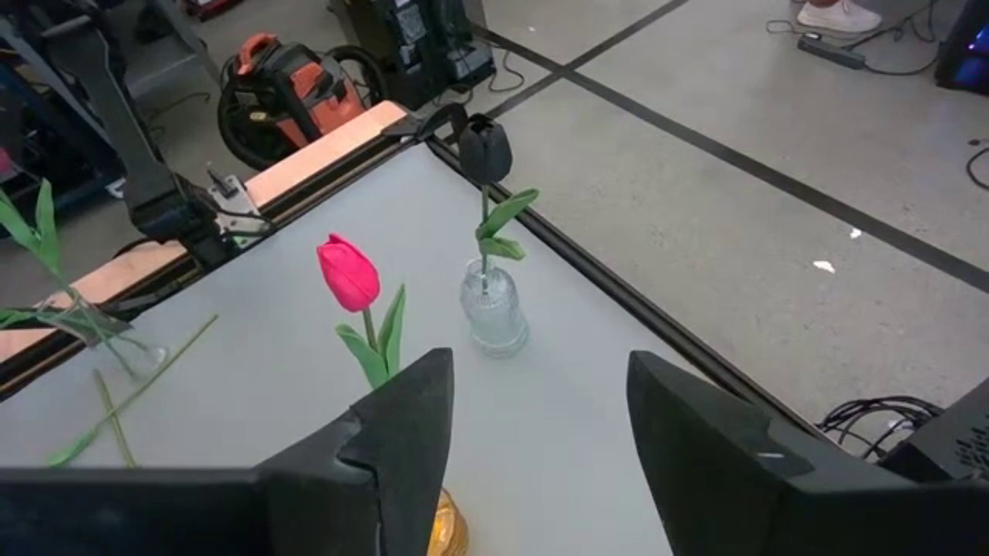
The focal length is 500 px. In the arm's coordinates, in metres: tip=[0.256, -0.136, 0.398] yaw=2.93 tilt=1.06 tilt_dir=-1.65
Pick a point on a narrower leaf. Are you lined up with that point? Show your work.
Narrower leaf: at (496, 246)
Spot straight below the gripper: below the picture
Error right in the picture ~ -0.056 m
Error up in the picture ~ 0.220 m
Picture right, in the arm's axes = (cos(yaw), sin(yaw)) = (cos(2.93), sin(2.93)) = (-0.978, 0.210)
Picture up, in the arm's axes = (-sin(yaw), cos(yaw)) = (-0.210, -0.978)
Move = error right * picture right + error up * picture up = -0.056 * (-0.978, 0.210) + 0.220 * (-0.210, -0.978) = (0.009, -0.227) m
Goal = tip + move = (0.256, -0.136) + (0.009, -0.227) = (0.265, -0.363) m
Distance to move = sqrt(0.009**2 + (-0.227)**2) = 0.227 m
Lined up (within 0.02 m)? 0.227 >= 0.02, so no
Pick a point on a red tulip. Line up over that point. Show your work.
Red tulip: at (348, 269)
Spot straight below the gripper: below the picture
Error right in the picture ~ -0.118 m
Error up in the picture ~ 0.126 m
Picture right, in the arm's axes = (cos(yaw), sin(yaw)) = (cos(2.93), sin(2.93)) = (-0.978, 0.210)
Picture up, in the arm's axes = (-sin(yaw), cos(yaw)) = (-0.210, -0.978)
Move = error right * picture right + error up * picture up = -0.118 * (-0.978, 0.210) + 0.126 * (-0.210, -0.978) = (0.089, -0.148) m
Goal = tip + move = (0.256, -0.136) + (0.089, -0.148) = (0.345, -0.284) m
Distance to move = sqrt(0.089**2 + (-0.148)**2) = 0.173 m
Lined up before the move (within 0.02 m)? 0.173 >= 0.02, so no
